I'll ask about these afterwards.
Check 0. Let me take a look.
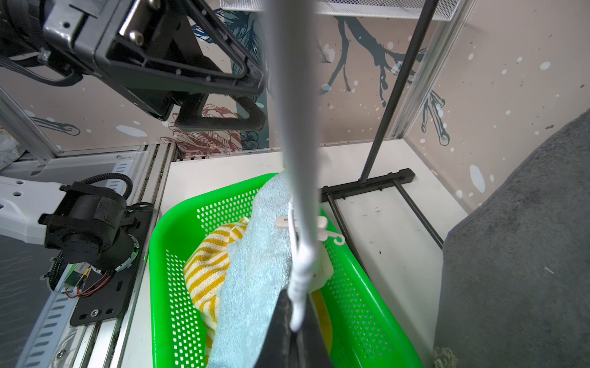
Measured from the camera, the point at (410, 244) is 0.44 m away.
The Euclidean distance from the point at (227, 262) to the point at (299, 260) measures 0.30 m.
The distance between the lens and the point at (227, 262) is 0.32 m.
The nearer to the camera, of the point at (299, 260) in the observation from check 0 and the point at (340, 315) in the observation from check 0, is the point at (299, 260) in the observation from check 0.
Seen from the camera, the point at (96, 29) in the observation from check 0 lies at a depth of 0.10 m.
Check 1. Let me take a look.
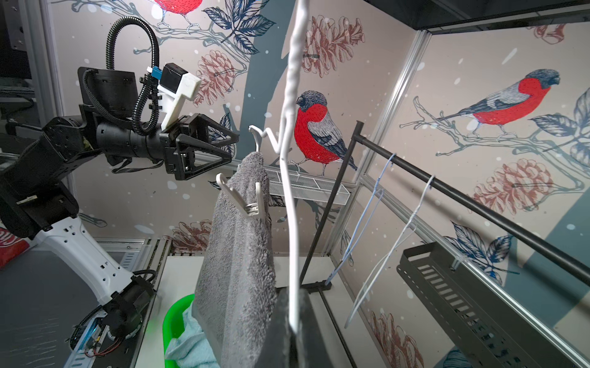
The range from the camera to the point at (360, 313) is 0.82 m.
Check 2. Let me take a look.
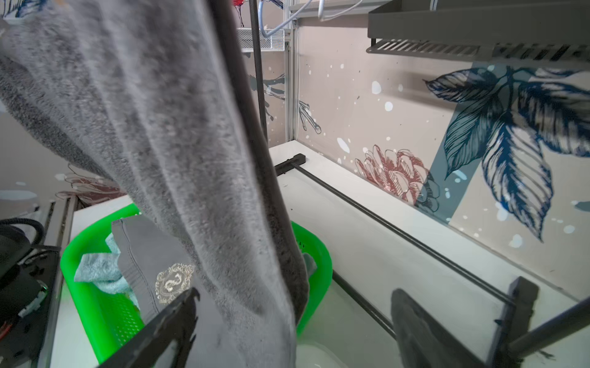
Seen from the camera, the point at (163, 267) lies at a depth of 0.28 m.
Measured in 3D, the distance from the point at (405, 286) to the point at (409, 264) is 0.05 m.
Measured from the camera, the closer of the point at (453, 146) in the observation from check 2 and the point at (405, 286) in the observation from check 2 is the point at (405, 286) in the observation from check 2.
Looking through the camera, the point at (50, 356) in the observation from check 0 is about 0.29 m away.
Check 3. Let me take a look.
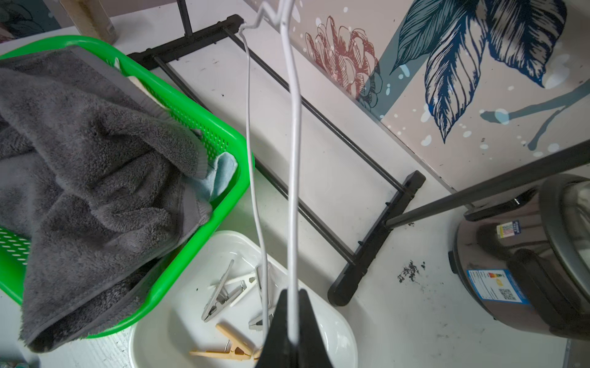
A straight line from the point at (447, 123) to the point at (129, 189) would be 0.58 m long.
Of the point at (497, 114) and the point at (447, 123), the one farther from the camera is the point at (447, 123).
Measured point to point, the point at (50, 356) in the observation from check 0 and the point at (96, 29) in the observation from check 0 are 0.43 m apart.
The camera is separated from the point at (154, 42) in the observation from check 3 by 0.48 m.
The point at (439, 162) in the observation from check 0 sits 0.61 m from the camera.
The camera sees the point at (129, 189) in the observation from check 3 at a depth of 0.24 m.
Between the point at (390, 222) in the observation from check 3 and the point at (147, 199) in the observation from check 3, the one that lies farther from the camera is the point at (390, 222) in the observation from check 3.
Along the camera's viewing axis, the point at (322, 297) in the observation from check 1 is 0.79 m out.
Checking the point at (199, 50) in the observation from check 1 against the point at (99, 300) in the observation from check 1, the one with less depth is the point at (99, 300) in the observation from check 1.
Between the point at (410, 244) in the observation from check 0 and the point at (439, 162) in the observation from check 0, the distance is 0.31 m.
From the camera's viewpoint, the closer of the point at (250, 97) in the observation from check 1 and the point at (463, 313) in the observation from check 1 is the point at (463, 313) in the observation from check 1.
